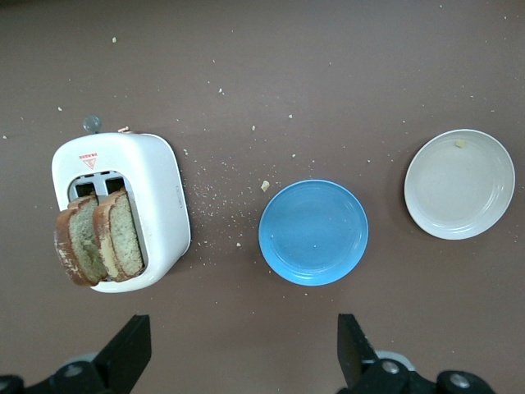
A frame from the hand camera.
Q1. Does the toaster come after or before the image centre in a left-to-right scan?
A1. before

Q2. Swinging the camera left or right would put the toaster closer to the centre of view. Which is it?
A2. left

